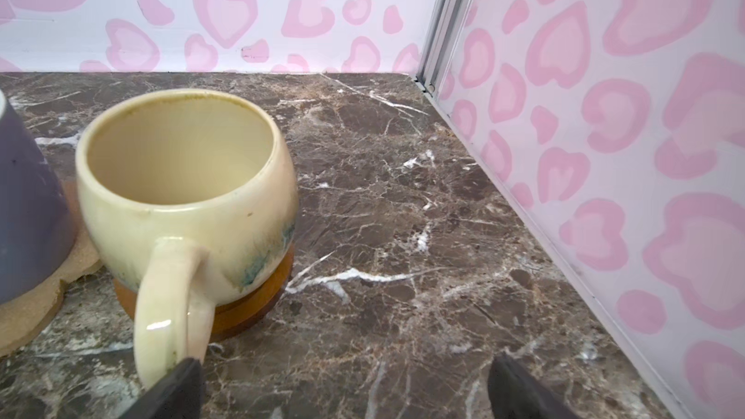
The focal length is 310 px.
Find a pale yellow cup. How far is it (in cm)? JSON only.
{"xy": [185, 172], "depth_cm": 19.2}
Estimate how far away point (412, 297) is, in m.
0.215
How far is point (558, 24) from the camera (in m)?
0.312
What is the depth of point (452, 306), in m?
0.214
